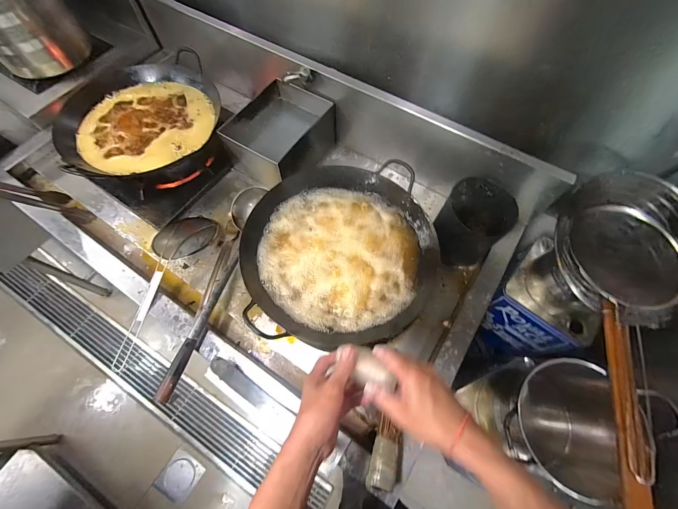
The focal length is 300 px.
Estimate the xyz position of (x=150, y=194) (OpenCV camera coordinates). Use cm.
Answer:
(-55.9, -17.9, 88.1)

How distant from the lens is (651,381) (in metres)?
0.582

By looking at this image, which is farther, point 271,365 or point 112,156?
point 112,156

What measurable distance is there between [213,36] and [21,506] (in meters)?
1.864

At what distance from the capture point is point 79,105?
0.906m

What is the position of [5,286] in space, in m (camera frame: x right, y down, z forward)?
(-1.677, 0.163, 1.498)

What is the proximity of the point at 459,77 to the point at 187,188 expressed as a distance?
210.7 centimetres

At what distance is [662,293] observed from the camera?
0.635 m

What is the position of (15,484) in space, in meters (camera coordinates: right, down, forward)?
(-1.243, 0.885, 1.146)

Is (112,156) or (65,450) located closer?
(112,156)

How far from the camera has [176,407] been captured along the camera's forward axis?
54.04 inches

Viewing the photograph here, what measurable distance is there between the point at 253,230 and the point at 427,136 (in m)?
0.552

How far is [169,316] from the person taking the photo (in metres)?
0.704

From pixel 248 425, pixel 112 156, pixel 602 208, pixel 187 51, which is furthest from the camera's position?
pixel 248 425

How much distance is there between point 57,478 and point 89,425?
8.73 inches

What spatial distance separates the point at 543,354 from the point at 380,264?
629 millimetres

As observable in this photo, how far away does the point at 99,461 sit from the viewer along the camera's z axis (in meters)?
1.328

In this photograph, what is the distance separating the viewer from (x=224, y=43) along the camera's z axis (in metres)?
1.008

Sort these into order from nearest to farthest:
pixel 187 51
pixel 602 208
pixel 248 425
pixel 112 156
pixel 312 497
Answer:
1. pixel 602 208
2. pixel 112 156
3. pixel 187 51
4. pixel 312 497
5. pixel 248 425

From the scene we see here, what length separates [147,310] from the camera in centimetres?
71.1

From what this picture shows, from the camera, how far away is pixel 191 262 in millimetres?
800

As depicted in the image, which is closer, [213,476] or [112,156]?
[112,156]

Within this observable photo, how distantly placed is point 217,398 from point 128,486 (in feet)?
1.557
